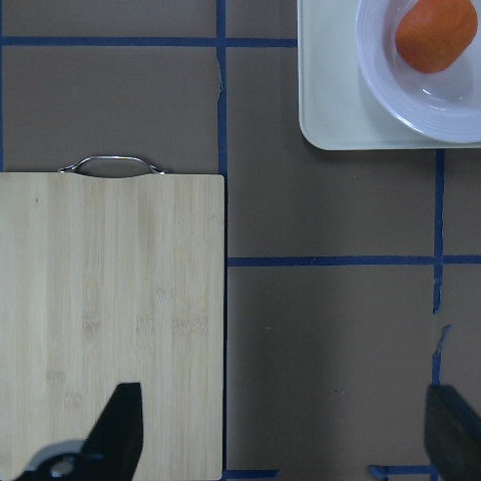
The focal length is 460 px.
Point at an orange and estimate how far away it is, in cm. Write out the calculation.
Position in the image: (436, 33)
Endpoints: (395, 37), (475, 37)
Span in the image = 475 - 395 = 80 px
Real span ≈ 7.5 cm
Distance = focal length · real span / span in the image = 460 · 7.5 / 80 = 43.1 cm
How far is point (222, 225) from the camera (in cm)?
50.1
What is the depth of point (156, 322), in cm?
50.0
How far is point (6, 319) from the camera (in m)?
0.49
